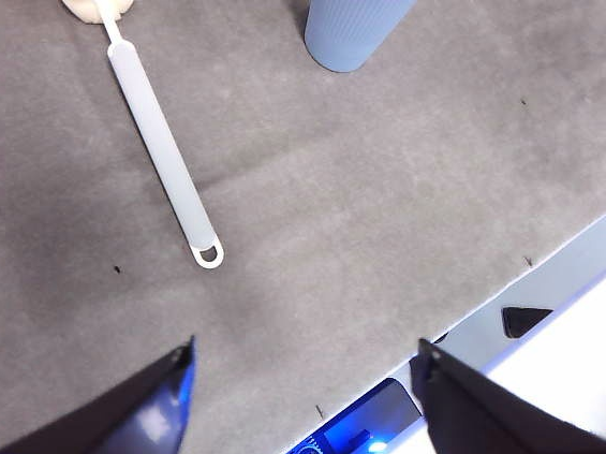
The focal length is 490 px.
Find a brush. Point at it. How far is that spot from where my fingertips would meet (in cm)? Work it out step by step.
Where the fingertips would meet: at (304, 356), depth ≈ 13.3 cm
Brush: at (159, 133), depth ≈ 32.4 cm
Ahead = object depth - fingertip depth = 32.4 - 13.3 = 19.1 cm
Right of the fingertips ≈ -9.7 cm
Down from the fingertips ≈ -11.0 cm
Total distance = √(ahead² + right² + down²) = √(19.1² + (-9.7)² + (-11.0)²) = 24.1 cm
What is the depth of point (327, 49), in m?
0.394
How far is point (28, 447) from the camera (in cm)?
8.0
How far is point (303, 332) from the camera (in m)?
0.333
